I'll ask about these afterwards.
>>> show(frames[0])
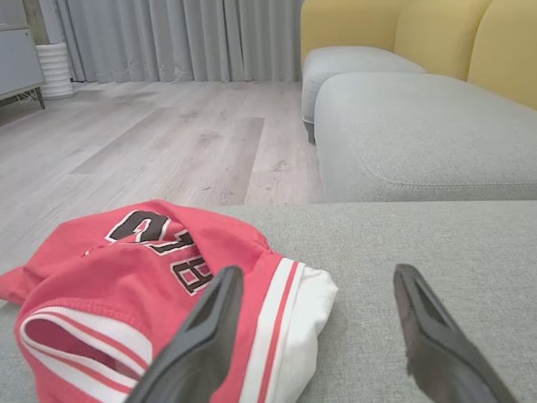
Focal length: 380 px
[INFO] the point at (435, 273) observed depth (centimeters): 28.9
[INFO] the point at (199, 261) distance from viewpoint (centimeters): 28.3
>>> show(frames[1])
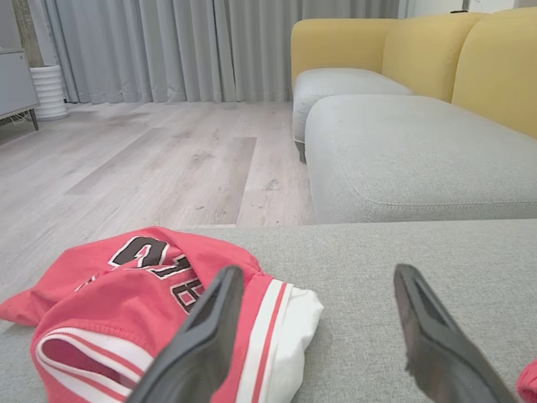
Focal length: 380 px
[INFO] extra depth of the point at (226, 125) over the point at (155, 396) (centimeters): 277.2
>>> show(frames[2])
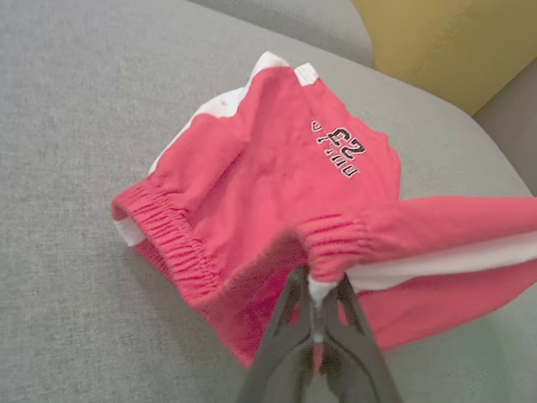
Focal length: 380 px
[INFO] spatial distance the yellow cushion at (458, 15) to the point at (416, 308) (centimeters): 74.5
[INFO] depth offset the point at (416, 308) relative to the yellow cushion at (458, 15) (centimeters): -56.1
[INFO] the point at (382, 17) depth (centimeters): 80.5
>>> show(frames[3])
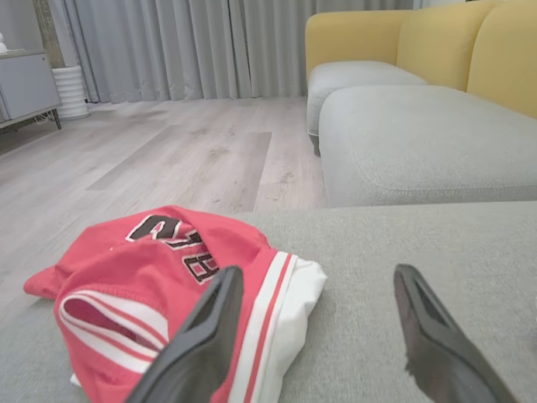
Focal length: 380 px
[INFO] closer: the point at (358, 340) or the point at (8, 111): point at (358, 340)
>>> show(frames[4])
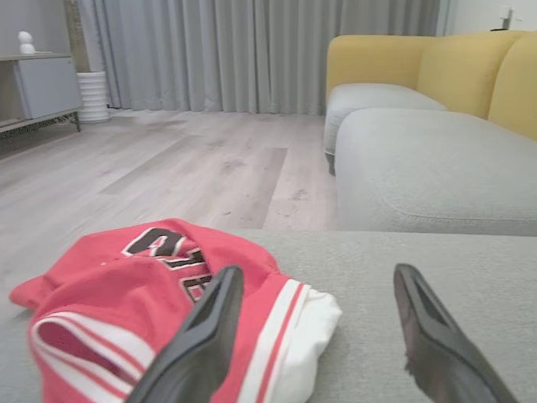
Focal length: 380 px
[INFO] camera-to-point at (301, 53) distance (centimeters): 362.8
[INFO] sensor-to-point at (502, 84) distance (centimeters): 142.9
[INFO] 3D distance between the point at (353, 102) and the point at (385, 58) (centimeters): 109.6
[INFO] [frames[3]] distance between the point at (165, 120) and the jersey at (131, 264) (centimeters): 287.9
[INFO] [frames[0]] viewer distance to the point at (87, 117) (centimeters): 257.4
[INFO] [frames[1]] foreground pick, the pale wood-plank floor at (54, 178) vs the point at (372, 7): pale wood-plank floor at (54, 178)
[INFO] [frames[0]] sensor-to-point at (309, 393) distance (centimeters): 20.3
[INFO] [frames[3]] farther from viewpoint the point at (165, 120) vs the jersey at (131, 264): point at (165, 120)
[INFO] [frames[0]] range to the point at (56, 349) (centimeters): 19.4
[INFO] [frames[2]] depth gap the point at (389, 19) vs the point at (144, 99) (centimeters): 49.9
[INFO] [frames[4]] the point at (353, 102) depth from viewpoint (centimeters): 189.6
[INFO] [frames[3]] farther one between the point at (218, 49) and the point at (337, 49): point at (218, 49)
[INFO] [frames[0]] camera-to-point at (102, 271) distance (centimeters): 23.0
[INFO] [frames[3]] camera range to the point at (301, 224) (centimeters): 43.8
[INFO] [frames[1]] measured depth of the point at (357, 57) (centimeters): 280.2
